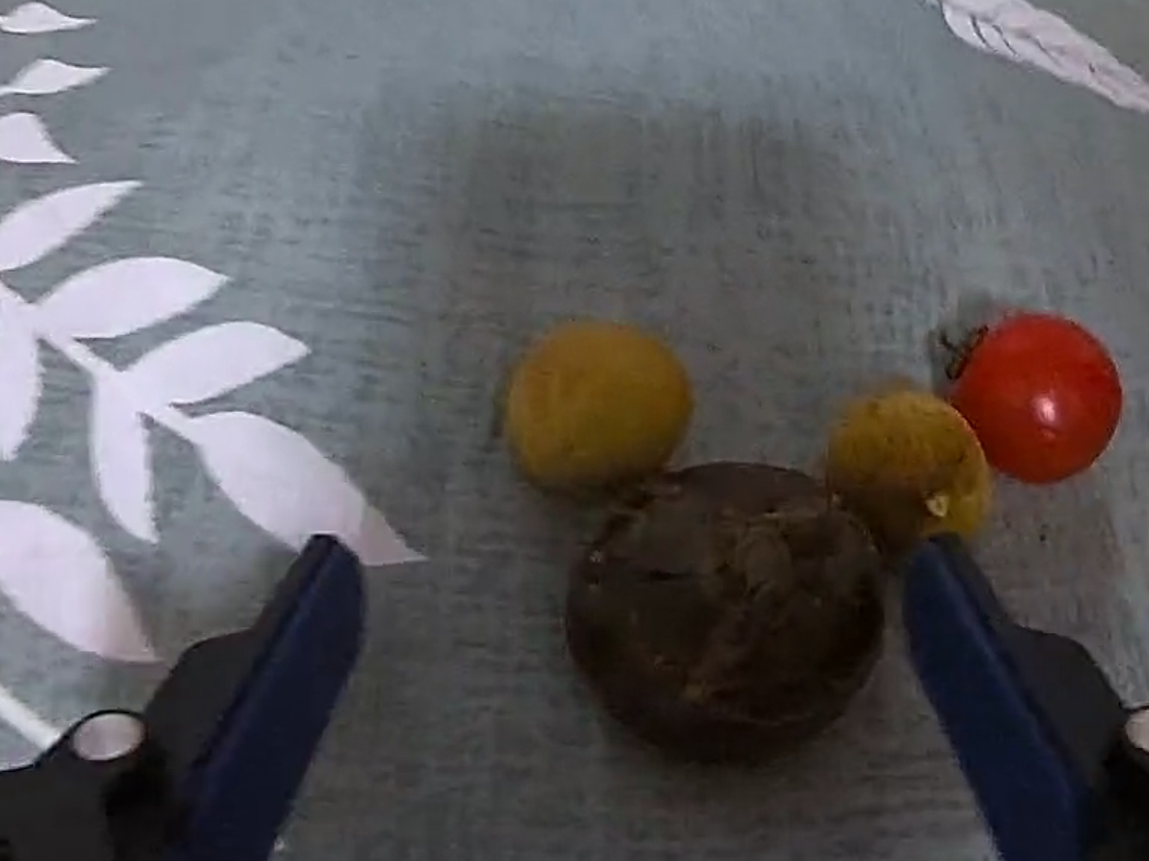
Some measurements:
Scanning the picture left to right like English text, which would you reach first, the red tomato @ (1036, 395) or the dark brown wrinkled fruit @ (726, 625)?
The dark brown wrinkled fruit
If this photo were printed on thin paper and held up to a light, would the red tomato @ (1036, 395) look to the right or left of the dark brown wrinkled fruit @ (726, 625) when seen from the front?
Right
